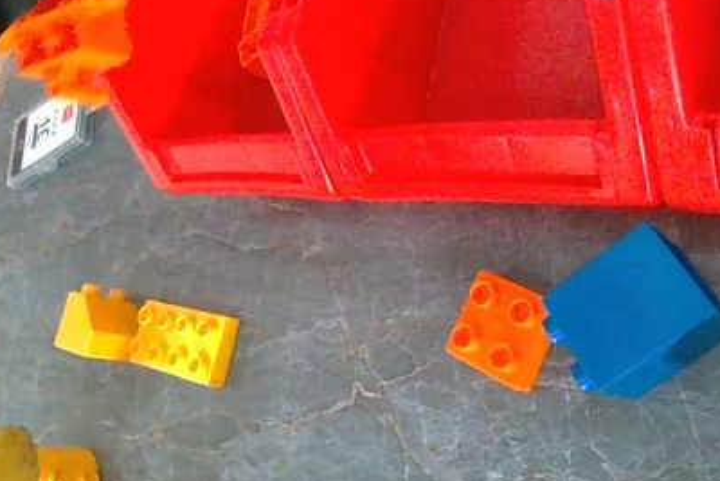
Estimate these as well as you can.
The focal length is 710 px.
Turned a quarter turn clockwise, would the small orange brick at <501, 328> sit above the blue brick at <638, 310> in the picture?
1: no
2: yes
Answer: 2: yes
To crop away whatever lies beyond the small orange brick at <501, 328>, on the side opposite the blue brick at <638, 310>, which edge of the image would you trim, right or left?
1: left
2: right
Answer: 1: left
